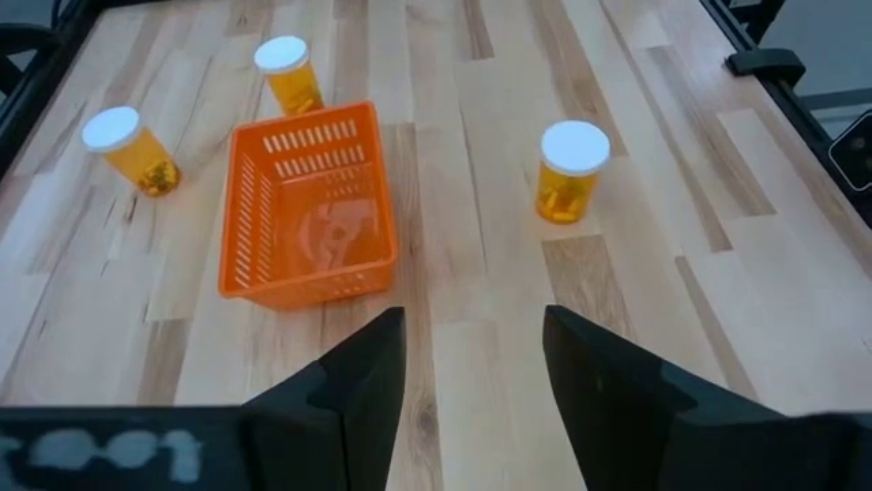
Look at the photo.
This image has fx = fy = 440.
Input: gripper-frame offset to the pill bottle near (577, 149)? Give it in centimetres. A rough figure will do. Write numbers in words.
Output: Right: eight centimetres; up: two centimetres; forward: twenty centimetres
Input: left/right + up/down from the tool axis to the cap near (282, 53)
Give it in centimetres. A rough figure will do. Write numbers in words.
Output: Left: fifteen centimetres; up: eight centimetres
Input: Sideways distance, fingertips to the orange basket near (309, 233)? Give it in centimetres. A rough figure will do. Write numbers in words.
Output: Left: eleven centimetres
Input: How much does the wrist need to advance for the fingertips to be even with the orange basket? Give it in centimetres. A rough figure will do. Write numbers in words.
Output: Twenty-four centimetres
